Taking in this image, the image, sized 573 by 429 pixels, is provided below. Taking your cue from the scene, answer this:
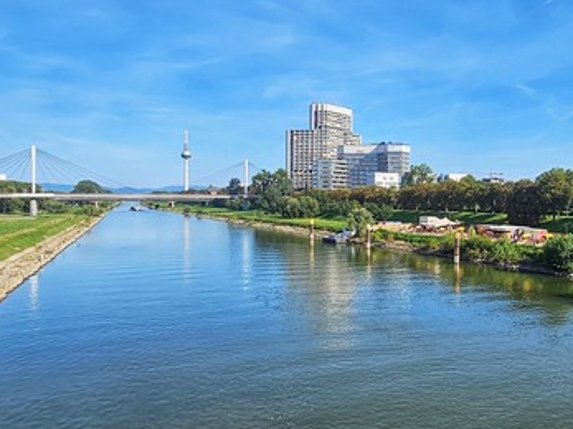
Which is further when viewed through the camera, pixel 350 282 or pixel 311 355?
pixel 350 282

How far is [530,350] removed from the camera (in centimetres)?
3582

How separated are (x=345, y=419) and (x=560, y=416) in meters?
8.66

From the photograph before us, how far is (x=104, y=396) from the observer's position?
29.7 metres

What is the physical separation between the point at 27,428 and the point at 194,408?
5944 millimetres

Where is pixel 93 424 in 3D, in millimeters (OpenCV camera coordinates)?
(-7088, 7917, 26435)

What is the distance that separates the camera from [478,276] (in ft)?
219

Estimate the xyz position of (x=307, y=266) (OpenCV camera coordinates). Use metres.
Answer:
(2.73, 6.09, 78.58)

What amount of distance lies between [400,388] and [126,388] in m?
12.1

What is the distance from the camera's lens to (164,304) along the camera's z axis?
171ft

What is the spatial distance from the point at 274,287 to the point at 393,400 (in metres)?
33.3

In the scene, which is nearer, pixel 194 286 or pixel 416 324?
pixel 416 324

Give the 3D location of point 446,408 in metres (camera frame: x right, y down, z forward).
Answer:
(6.63, 8.02, 26.87)

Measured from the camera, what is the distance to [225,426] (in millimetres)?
25663

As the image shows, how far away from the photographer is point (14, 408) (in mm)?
28698

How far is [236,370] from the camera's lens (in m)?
33.2

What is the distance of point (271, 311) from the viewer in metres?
49.2

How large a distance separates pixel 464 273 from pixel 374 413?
4613 centimetres

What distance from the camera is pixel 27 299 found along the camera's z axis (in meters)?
57.0

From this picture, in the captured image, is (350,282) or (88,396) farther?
(350,282)

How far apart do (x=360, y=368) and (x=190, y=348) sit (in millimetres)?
10004

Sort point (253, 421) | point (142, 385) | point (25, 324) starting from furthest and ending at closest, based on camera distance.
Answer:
point (25, 324) → point (142, 385) → point (253, 421)

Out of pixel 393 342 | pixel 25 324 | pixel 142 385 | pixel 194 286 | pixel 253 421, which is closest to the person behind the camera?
pixel 253 421
